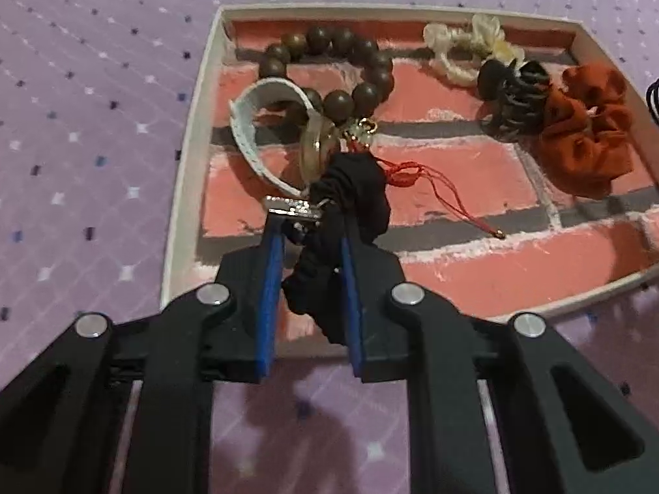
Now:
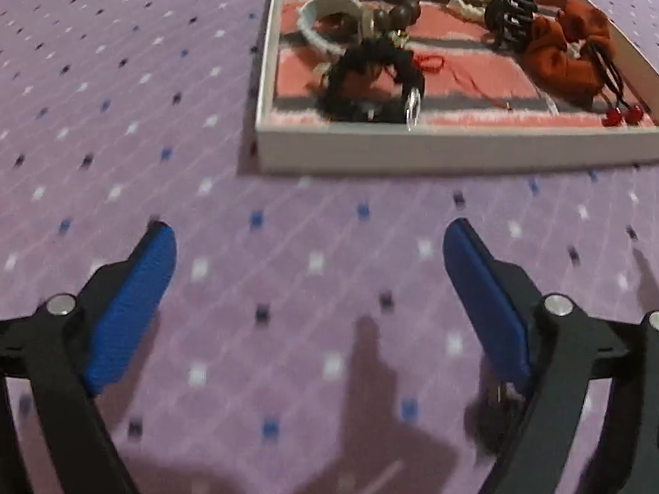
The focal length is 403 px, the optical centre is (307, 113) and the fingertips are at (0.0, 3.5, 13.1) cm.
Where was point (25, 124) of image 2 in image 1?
out of view
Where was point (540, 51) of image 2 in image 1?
[558, 138]
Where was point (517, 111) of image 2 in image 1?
[510, 236]
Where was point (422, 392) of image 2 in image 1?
out of view
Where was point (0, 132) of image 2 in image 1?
out of view
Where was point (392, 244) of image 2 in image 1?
[335, 451]
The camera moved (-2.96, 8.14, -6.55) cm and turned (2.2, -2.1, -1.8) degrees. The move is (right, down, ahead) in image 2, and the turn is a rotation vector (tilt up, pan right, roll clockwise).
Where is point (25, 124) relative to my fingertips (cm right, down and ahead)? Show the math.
Match in image 1: out of view, so can't triangulate
Depth by eye ≈ 24.1 cm
Right of the camera ≈ -20.6 cm
Down from the camera ≈ 0.8 cm
From the fingertips = (right, down, depth) − fingertips = (-20.6, 0.8, 24.1) − (0.0, 3.5, 13.1) = (-20.6, -2.7, 11.0) cm
Between the fingers? no
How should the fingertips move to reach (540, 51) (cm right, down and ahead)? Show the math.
Match in image 1: (558, 138)
Lens distortion: too large to triangulate
Depth by eye ≈ 28.2 cm
Right of the camera ≈ 18.8 cm
Down from the camera ≈ -4.9 cm
From the fingertips = (right, down, depth) − fingertips = (18.8, -4.9, 28.2) − (0.0, 3.5, 13.1) = (18.8, -8.4, 15.1) cm
Between the fingers? no
